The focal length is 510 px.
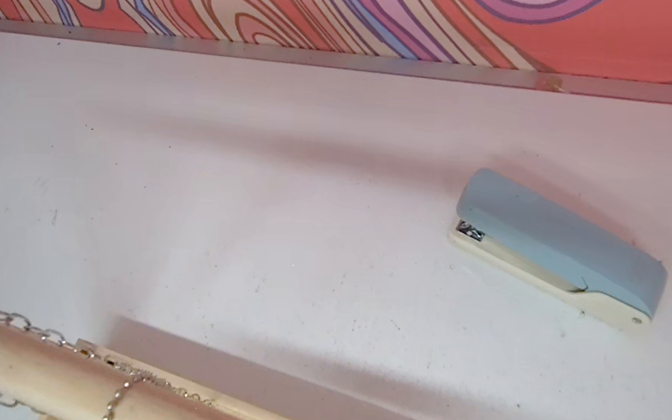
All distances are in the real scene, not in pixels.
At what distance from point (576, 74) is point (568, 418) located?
11.84 inches

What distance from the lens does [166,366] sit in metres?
0.412

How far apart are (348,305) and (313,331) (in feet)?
0.113

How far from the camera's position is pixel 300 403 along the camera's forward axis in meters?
0.382

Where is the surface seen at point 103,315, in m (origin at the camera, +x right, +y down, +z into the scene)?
(-0.204, 0.087, 0.442)

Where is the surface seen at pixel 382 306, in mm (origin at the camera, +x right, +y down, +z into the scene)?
(36, 73, 403)

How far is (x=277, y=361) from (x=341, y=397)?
0.058 meters

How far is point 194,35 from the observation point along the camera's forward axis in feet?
1.971

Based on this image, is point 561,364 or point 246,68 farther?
point 246,68

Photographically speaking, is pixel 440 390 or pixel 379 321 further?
pixel 379 321

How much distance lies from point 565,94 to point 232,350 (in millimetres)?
368

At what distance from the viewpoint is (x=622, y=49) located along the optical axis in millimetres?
454

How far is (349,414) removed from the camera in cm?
37.2

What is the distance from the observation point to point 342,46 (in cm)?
54.6

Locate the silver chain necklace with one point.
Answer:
(25, 324)

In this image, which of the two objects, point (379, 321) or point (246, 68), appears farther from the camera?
point (246, 68)

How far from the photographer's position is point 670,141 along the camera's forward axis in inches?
16.63

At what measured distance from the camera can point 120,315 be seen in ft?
1.441
